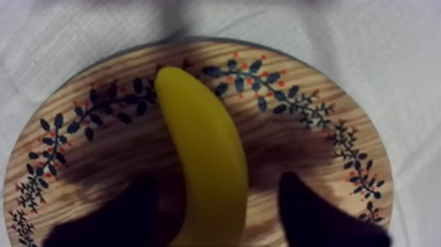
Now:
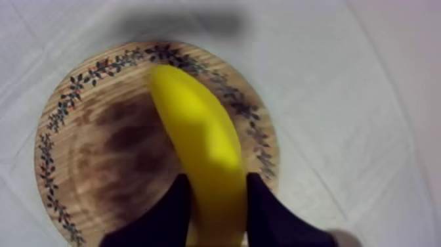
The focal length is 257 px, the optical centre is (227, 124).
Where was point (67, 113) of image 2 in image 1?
[45, 185]
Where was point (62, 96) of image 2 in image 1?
[31, 156]
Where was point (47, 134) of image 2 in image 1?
[20, 213]
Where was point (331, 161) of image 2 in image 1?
[425, 225]
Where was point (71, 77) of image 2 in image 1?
[43, 121]
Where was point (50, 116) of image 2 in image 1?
[18, 186]
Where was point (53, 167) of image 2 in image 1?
out of view
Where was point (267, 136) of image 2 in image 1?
[381, 216]
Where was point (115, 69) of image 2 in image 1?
[132, 108]
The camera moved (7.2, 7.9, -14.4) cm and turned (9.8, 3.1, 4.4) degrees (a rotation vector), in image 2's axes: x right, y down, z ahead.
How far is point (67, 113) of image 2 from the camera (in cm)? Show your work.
In image 1: (45, 185)
Lens distortion: too large to triangulate
Depth ≈ 25.3 cm
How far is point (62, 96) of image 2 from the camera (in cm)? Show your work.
In image 1: (31, 156)
Lens distortion: too large to triangulate
Depth ≈ 24.9 cm
